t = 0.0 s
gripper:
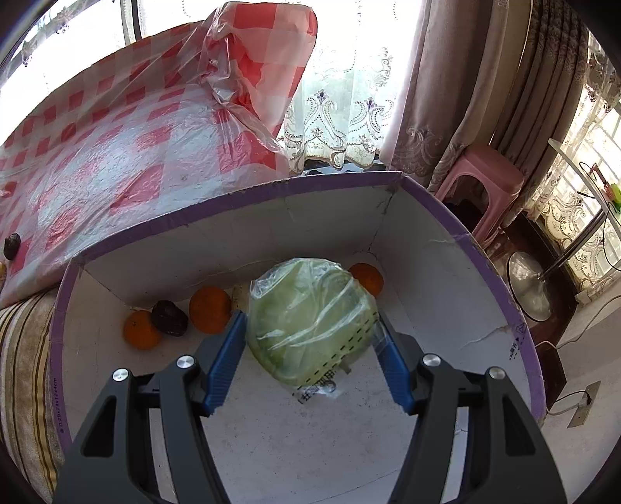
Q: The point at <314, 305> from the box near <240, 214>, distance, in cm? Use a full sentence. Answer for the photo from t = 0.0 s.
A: The actual distance between the point at <314, 305> and the box near <240, 214> is close to 10.6 cm.
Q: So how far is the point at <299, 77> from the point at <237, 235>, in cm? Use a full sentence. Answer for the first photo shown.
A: The distance from the point at <299, 77> to the point at <237, 235> is 26.5 cm.
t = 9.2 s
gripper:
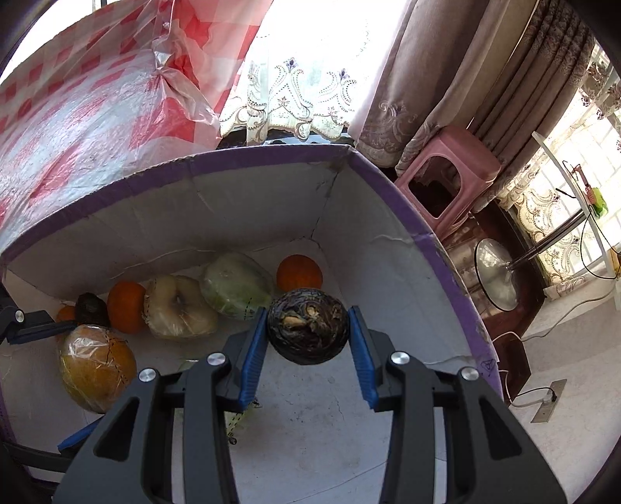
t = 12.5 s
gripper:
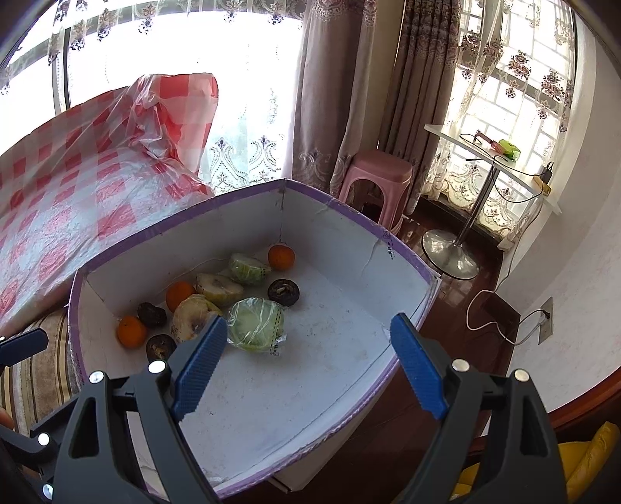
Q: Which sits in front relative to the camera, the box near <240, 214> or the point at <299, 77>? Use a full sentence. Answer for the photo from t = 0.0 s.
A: The nearer to the camera, of the box near <240, 214> and the point at <299, 77>, is the box near <240, 214>.
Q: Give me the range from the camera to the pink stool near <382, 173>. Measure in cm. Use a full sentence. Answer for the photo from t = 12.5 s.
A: The depth of the pink stool near <382, 173> is 98.3 cm.
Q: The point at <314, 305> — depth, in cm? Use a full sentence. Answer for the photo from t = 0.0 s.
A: The distance from the camera to the point at <314, 305> is 10.1 cm.
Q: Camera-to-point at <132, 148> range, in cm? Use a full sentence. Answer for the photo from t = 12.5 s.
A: The point at <132, 148> is at a depth of 40.1 cm.
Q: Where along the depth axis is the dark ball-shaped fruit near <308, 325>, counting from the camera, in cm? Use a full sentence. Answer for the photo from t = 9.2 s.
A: Measured from the camera, the dark ball-shaped fruit near <308, 325> is 10.0 cm away.
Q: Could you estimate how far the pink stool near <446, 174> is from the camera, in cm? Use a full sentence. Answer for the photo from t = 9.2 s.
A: In camera coordinates, the pink stool near <446, 174> has a depth of 112.1 cm.
